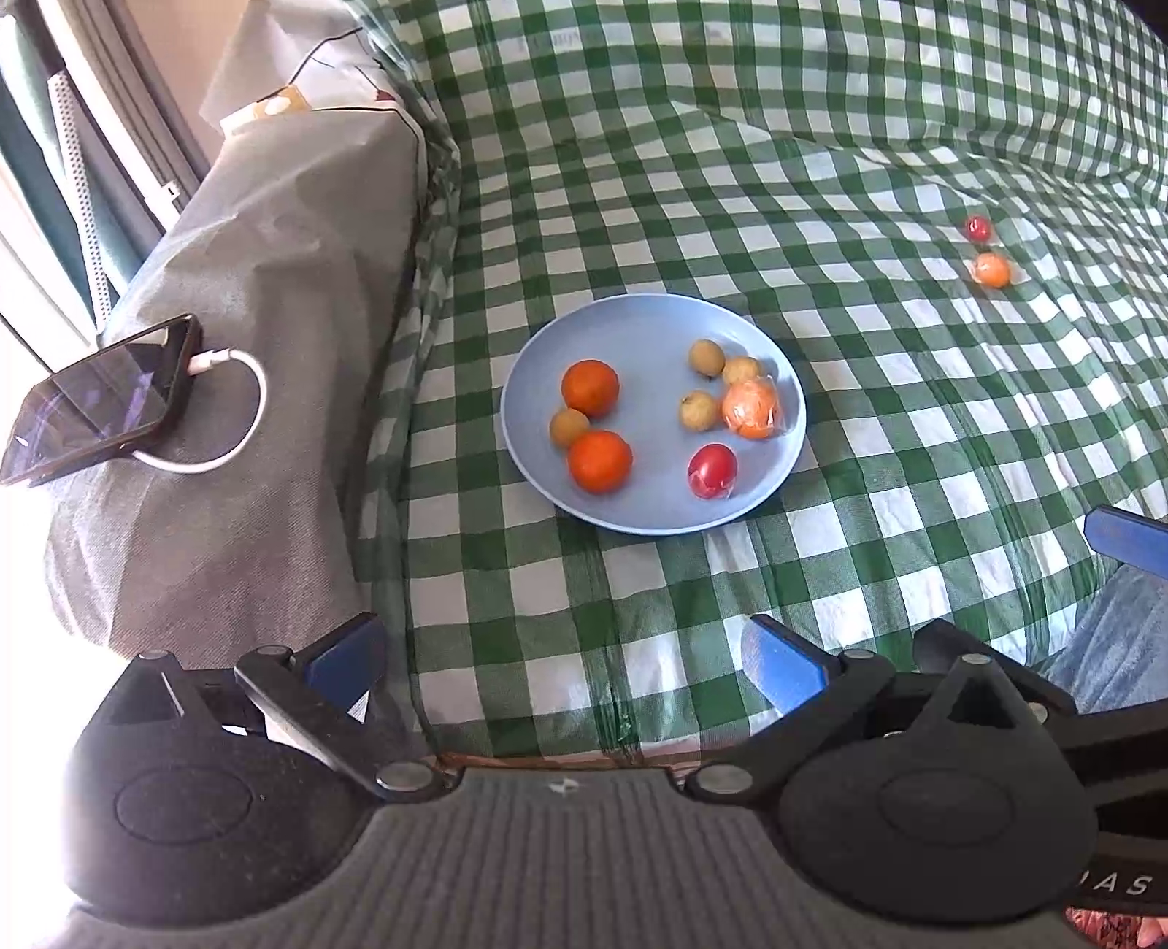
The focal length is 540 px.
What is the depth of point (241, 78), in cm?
43.7
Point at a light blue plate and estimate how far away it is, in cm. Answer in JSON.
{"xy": [658, 509], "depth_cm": 32.2}
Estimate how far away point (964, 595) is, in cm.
27.0
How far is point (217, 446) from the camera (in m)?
0.22
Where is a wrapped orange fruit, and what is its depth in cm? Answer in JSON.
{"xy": [751, 408], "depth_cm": 32.0}
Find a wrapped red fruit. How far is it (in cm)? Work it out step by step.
Position in the image: (712, 470)
Edge pixels: (712, 444), (712, 498)
Size in pixels = 498 - 444 = 54 px
Real size: about 3.2 cm
Depth = focal length * real size / size in pixels = 540 * 3.2 / 54 = 32.0 cm
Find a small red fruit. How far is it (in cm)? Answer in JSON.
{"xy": [977, 228], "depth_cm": 41.3}
